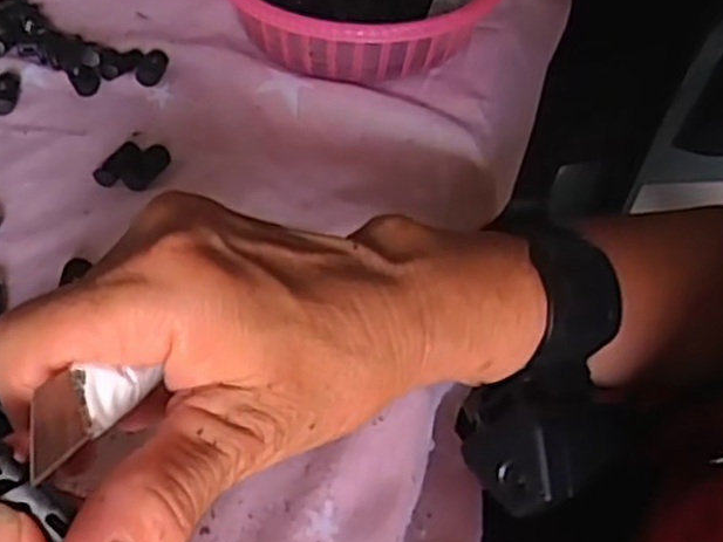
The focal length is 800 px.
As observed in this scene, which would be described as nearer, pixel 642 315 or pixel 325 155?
pixel 642 315

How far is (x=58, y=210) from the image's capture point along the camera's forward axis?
374 millimetres

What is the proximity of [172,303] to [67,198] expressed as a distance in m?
0.22

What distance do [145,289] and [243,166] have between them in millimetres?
225

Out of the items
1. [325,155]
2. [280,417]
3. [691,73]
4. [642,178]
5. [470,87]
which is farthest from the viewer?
[642,178]

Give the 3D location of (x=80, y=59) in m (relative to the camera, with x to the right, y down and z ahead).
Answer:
(-0.159, -0.120, 0.434)

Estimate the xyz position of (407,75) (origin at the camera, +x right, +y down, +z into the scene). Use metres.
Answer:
(0.026, -0.114, 0.464)

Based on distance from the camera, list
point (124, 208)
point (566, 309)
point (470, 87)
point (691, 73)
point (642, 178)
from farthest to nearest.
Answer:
1. point (642, 178)
2. point (691, 73)
3. point (470, 87)
4. point (124, 208)
5. point (566, 309)

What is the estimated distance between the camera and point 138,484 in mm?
178

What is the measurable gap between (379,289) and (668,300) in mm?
128

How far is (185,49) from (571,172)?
1.258ft

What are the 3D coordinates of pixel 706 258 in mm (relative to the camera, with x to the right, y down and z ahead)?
(129, -6, 315)

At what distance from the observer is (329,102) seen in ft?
1.45

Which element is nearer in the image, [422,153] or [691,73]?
[422,153]

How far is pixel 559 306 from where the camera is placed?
275mm

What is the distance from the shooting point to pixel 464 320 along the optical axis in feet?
0.82

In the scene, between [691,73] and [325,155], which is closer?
[325,155]

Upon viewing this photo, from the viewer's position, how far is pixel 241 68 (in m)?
0.45

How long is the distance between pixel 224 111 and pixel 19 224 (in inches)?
4.98

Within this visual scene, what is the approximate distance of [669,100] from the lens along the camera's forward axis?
0.66 m

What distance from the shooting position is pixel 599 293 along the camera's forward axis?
284mm

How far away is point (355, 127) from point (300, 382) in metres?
0.24

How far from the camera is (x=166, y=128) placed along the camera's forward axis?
0.42m
